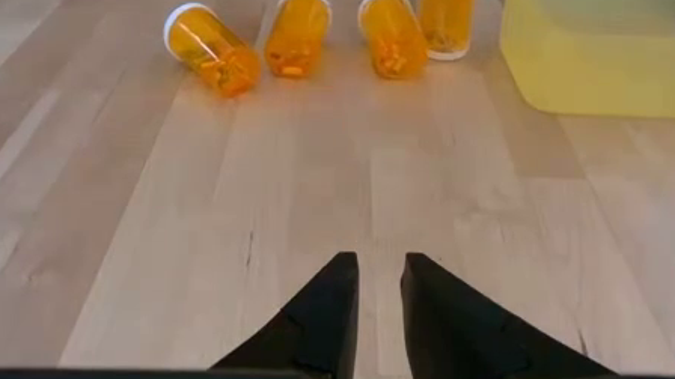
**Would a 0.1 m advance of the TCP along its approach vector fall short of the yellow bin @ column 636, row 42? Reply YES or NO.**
YES

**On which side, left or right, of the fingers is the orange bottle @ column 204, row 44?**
left

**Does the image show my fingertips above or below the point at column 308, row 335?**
above

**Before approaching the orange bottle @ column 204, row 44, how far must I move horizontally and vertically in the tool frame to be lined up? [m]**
0.107 m to the left, then 0.037 m up

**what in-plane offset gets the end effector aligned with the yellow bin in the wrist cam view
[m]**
0.185 m to the right, then 0.040 m up

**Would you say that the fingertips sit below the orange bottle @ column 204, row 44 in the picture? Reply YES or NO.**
YES

